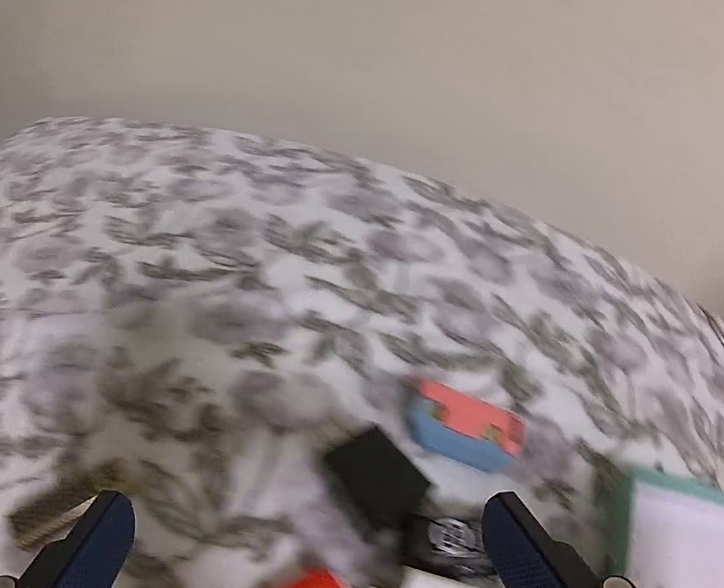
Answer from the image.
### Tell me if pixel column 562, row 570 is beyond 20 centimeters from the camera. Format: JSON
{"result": false}

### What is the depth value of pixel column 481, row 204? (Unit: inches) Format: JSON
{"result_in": 18.5}

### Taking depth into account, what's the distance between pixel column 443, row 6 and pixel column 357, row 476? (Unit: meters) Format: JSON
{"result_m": 0.455}

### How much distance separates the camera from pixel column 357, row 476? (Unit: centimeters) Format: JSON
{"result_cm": 20.7}

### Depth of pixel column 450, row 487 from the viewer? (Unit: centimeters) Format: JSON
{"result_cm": 23.7}

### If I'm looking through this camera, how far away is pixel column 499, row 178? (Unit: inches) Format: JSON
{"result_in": 19.0}

